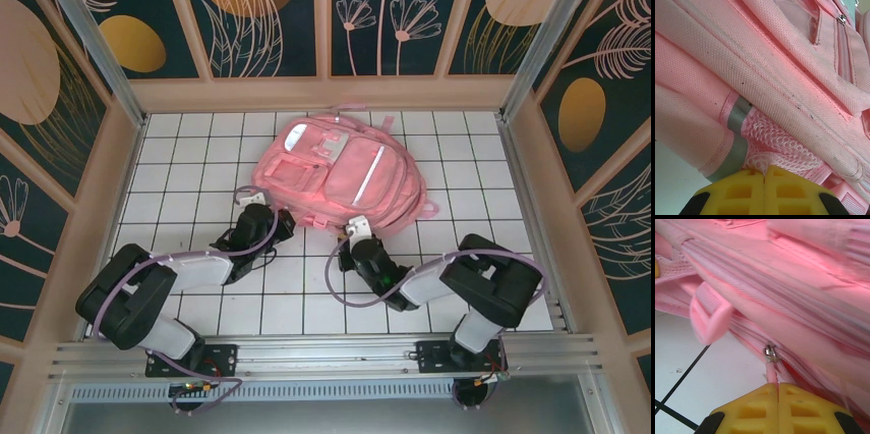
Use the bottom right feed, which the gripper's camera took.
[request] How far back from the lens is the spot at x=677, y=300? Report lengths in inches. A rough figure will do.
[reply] roughly 5 inches
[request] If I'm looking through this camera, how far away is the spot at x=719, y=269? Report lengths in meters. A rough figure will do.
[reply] roughly 0.09 meters
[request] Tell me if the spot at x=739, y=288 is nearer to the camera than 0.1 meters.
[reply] yep
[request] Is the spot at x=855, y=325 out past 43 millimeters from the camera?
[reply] yep
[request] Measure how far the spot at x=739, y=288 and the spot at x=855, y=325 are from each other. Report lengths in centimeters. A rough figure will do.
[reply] roughly 5 centimeters
